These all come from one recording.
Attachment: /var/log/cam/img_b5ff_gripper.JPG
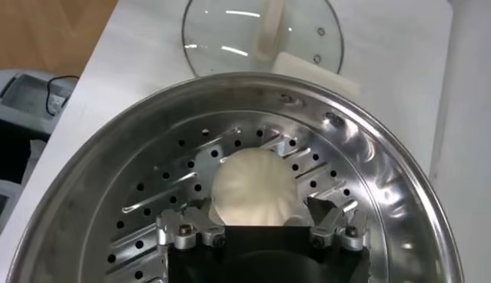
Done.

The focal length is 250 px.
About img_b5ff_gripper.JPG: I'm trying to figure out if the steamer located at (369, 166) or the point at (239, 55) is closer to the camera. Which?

steamer located at (369, 166)

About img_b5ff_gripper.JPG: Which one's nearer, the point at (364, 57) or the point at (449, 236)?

point at (449, 236)

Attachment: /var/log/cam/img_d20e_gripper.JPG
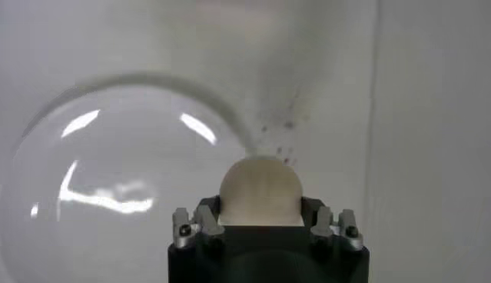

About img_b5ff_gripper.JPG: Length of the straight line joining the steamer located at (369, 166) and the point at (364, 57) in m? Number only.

0.321

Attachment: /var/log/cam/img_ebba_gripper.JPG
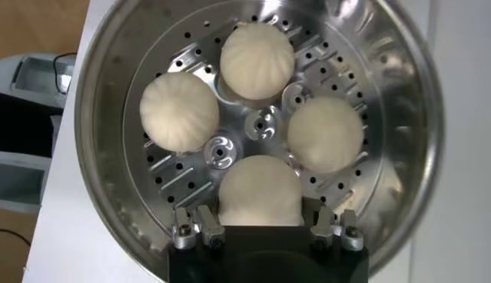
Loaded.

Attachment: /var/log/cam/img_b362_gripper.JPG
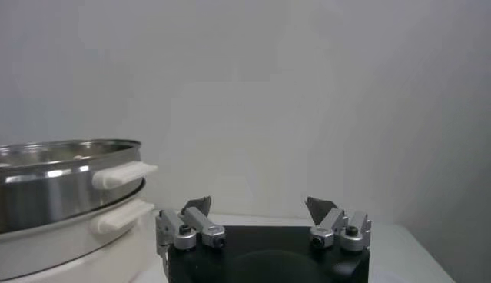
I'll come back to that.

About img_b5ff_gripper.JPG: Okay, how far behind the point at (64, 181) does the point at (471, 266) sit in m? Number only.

0.239

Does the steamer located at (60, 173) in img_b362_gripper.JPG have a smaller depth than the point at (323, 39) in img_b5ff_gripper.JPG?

yes

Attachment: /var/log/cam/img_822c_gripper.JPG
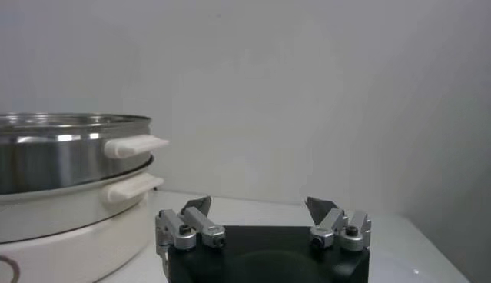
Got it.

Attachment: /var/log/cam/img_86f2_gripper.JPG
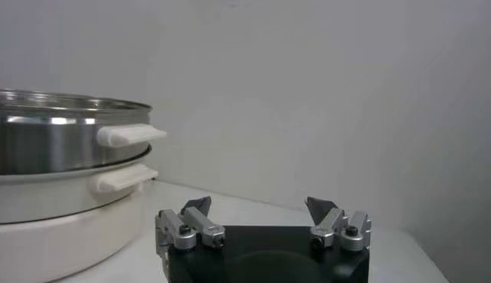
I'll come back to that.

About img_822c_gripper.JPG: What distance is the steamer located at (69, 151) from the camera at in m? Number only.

0.296

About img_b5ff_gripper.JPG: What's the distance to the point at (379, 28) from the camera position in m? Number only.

0.478

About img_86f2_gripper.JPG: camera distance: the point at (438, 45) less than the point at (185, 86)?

yes

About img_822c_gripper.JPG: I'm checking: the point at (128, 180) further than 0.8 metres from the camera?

no

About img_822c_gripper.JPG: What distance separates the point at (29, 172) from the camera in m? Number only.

0.277

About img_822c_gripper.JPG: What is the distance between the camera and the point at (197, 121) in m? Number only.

0.667

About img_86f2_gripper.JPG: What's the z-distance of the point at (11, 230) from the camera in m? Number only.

0.278

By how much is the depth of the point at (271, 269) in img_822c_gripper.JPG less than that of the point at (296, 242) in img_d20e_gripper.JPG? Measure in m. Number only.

0.026

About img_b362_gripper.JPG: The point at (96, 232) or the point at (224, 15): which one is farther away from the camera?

point at (224, 15)

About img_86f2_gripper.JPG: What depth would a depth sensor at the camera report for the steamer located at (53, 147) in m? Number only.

0.278

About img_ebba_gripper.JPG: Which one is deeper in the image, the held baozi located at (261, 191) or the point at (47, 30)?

point at (47, 30)

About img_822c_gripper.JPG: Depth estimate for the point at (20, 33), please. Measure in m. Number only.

0.756

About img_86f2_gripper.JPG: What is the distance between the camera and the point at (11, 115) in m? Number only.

0.256

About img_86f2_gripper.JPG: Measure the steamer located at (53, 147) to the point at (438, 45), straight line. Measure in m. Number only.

0.671

